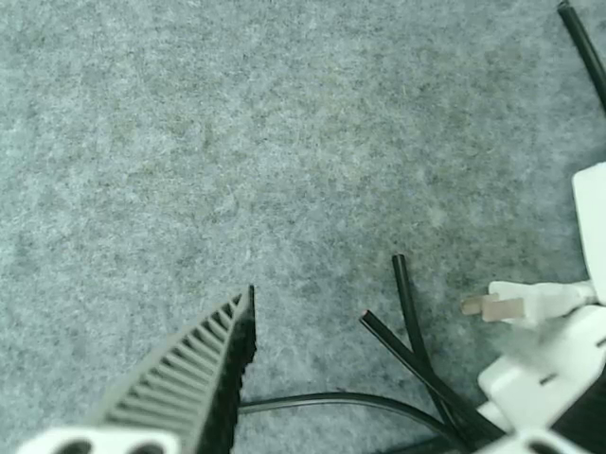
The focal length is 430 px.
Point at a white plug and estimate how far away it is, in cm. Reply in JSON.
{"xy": [540, 298], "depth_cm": 13.9}
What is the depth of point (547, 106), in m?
0.166
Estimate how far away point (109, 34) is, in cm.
18.3
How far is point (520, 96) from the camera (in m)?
0.167
